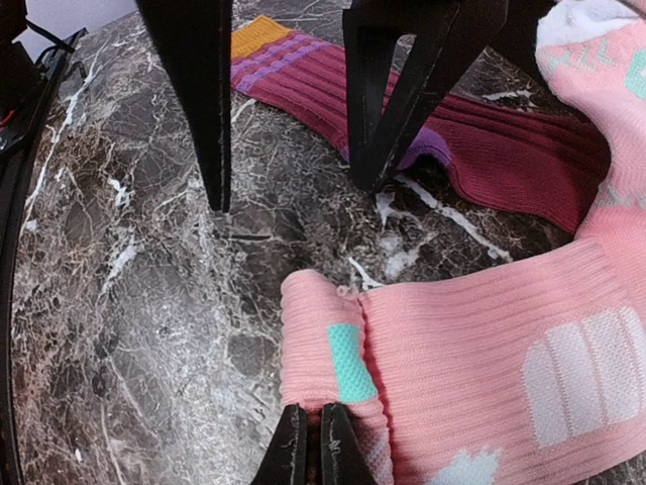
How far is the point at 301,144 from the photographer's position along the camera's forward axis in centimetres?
16.9

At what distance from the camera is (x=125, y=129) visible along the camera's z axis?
0.200 m

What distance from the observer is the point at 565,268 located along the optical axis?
0.353ft

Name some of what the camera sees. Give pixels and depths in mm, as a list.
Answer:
- maroon sock (505,152): 148 mm

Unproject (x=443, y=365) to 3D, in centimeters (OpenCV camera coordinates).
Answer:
(4.0, 3.7, 9.7)

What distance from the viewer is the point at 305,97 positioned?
18.0 cm

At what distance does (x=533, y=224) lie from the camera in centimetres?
13.1

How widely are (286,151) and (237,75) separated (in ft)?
0.255

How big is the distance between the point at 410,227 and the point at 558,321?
0.228ft

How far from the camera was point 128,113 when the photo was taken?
0.691 ft

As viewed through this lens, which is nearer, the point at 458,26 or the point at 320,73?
the point at 458,26

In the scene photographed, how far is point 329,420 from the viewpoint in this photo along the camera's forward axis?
0.082 m

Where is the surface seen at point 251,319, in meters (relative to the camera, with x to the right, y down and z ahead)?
(-0.023, 0.028, 0.125)

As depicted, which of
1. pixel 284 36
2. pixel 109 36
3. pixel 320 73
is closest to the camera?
pixel 320 73

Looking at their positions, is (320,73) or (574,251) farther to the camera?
(320,73)

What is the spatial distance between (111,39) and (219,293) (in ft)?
1.233

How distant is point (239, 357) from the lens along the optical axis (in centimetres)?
11.8

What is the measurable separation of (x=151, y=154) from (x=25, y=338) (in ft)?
0.409
